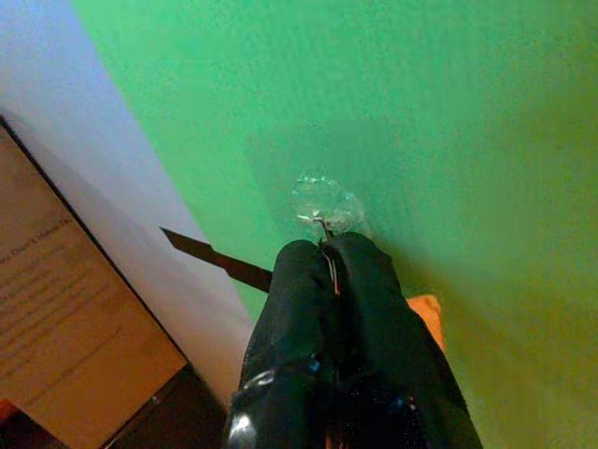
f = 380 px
Work out how far point (272,305) is from the camera's viewpoint. Answer in cm.
Answer: 7.1
Give me the depth of point (47,398). Answer in cm.
Answer: 46.7
Please report the distance between the lens and point (530,138). Answer in cm.
Answer: 6.3
Checking: how far is point (498,129) from my camera right now, in cm?
Answer: 6.5
